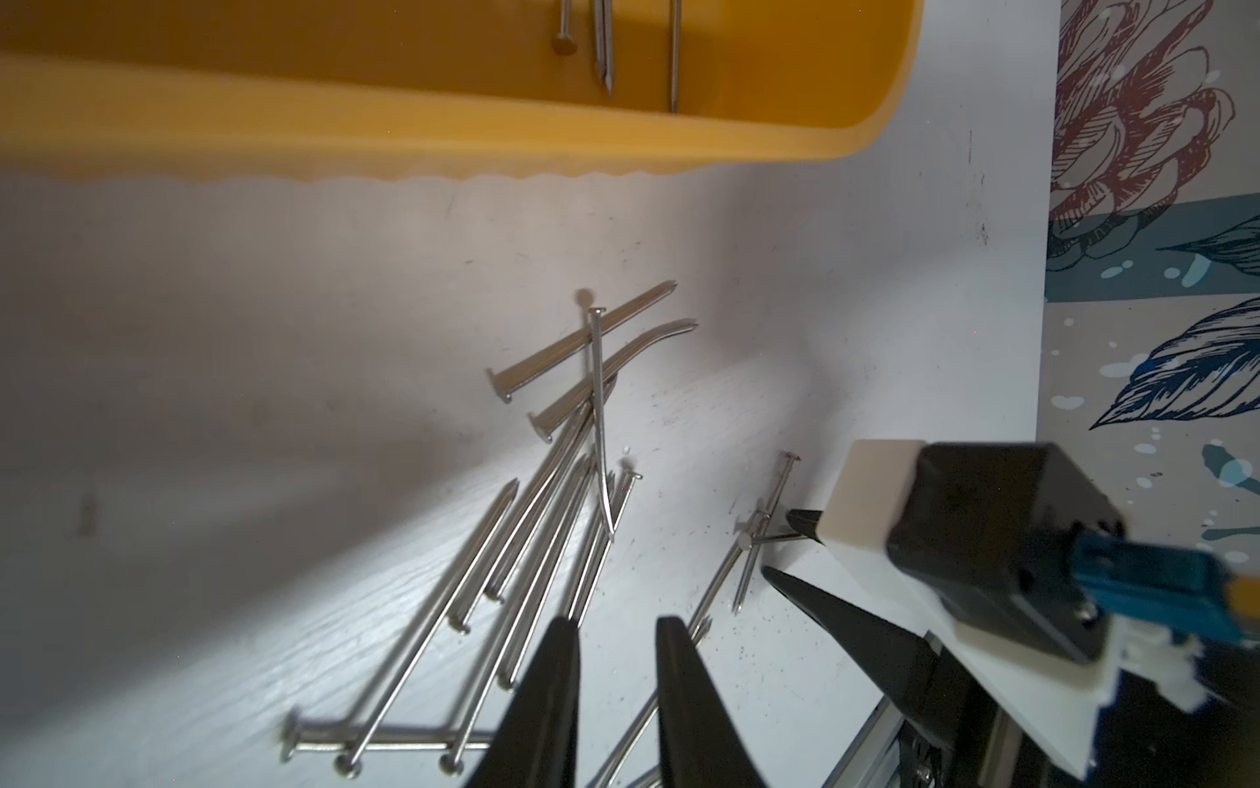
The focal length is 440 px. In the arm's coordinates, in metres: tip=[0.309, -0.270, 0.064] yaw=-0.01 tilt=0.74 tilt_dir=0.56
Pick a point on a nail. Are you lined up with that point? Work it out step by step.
Nail: pixel (548, 419)
Spot straight below the gripper: (524, 549)
Error right in the picture ≈ 0.010 m
Error up in the picture ≈ 0.036 m
Picture right, in the arm's axes = (cos(yaw), sin(yaw)) = (cos(-0.01), sin(-0.01)) = (1.000, -0.010)
Picture up, in the arm's axes = (-sin(yaw), cos(yaw)) = (0.010, 1.000)
Move = error right * picture right + error up * picture up = 0.010 * (1.000, -0.010) + 0.036 * (0.010, 1.000) = (0.010, 0.036) m
Target = tip + move = (0.309, -0.270) + (0.010, 0.036) = (0.319, -0.234) m
Distance to move = sqrt(0.010^2 + 0.036^2) = 0.037 m
Lined up (within 0.02 m)? 0.037 >= 0.02, so no
